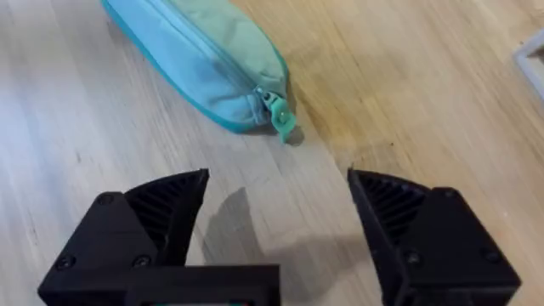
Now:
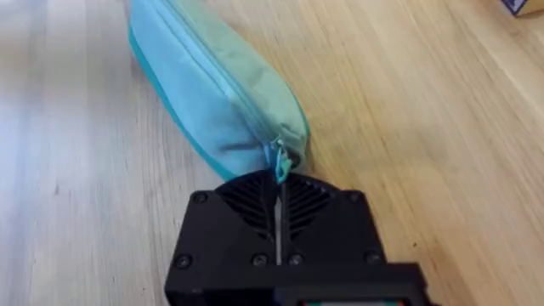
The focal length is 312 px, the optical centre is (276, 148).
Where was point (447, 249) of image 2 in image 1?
[417, 142]
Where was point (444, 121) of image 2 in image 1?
[407, 34]
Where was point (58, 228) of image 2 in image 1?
[91, 189]
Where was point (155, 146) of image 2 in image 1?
[155, 103]
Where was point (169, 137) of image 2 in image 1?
[165, 92]
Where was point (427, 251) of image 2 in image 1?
[402, 147]
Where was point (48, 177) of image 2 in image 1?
[66, 148]
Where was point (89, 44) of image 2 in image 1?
[59, 14]
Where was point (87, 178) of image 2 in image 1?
[102, 143]
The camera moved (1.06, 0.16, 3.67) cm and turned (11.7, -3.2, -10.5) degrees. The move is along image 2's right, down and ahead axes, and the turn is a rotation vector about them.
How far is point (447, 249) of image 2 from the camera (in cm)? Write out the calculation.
Same point in image 1: (417, 142)
Lens distortion: small
Without the rotation = (417, 142) rotated by (-11.7, 3.2, 10.5) degrees = (435, 236)
Disparity in y = 236 − 249 = -13 px
Pixels from centre = 236 − 148 = 88 px
Depth = (focal length × move down − pixels from centre × move ahead) ÷ disparity = (312 × 0.16 − 88 × 3.67) ÷ (-13) = (49.92 − 322.96) ÷ (-13) = -273.04 ÷ (-13) = 21.0 cm
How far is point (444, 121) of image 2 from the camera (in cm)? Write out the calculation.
Same point in image 1: (407, 34)
Lens distortion: small
Without the rotation = (407, 34) rotated by (-11.7, 3.2, 10.5) degrees = (434, 126)
Disparity in x = 434 − 444 = -10 px
Pixels from centre = 434 − 276 = 158 px
Depth = (focal length × move right − pixels from centre × move ahead) ÷ disparity = (312 × 1.06 − 158 × 3.67) ÷ (-10) = (330.72 − 579.86) ÷ (-10) = -249.14 ÷ (-10) = 24.9 cm
